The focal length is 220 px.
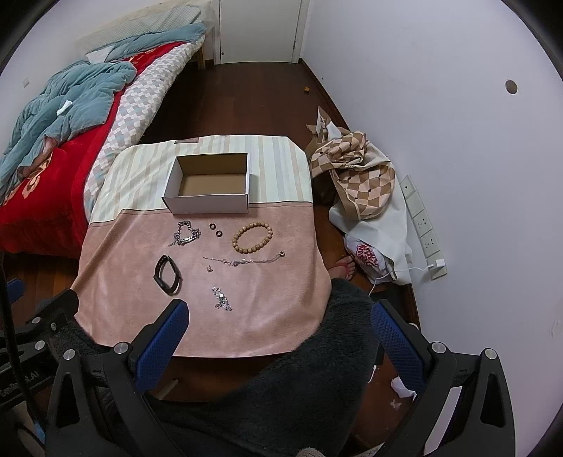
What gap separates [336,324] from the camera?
0.35 metres

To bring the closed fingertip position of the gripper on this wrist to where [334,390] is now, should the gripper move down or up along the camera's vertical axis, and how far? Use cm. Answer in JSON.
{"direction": "down", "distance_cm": 19.9}

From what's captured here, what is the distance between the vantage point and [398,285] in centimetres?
86.2

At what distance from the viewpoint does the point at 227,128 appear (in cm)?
122.4

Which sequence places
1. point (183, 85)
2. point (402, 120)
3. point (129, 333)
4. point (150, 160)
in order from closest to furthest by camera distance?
1. point (129, 333)
2. point (150, 160)
3. point (402, 120)
4. point (183, 85)

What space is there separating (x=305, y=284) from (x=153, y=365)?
367 millimetres

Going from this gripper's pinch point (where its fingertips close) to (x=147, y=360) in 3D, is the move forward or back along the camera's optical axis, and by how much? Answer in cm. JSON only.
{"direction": "back", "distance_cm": 6.7}

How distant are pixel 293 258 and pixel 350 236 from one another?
0.51 m

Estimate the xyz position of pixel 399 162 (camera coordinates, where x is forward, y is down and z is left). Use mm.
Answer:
(820, -343, -536)

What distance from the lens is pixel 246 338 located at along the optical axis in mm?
363

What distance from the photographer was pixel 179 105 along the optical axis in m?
1.32

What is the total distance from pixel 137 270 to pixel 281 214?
1.125ft

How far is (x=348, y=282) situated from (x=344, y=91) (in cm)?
129.4

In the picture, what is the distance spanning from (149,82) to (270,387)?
48.10 inches

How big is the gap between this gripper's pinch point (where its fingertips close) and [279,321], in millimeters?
277

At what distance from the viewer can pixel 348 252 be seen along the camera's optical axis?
0.88m

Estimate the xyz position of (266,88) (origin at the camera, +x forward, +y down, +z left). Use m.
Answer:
(1.498, -1.266, 0.112)

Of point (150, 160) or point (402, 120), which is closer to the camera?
point (150, 160)

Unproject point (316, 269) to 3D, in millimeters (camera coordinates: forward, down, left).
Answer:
(461, 65, -79)

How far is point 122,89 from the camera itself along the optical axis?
61.1 centimetres

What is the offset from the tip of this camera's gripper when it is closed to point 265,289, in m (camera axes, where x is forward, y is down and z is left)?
(0.277, 0.060, 0.028)

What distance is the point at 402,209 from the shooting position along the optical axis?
0.81m

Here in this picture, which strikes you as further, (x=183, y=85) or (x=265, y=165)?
(x=183, y=85)

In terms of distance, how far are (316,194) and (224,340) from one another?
2.691ft

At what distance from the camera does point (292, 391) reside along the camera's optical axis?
10.95 inches

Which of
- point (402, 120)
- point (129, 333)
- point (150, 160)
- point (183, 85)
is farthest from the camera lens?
point (183, 85)

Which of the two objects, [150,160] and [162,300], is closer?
[162,300]
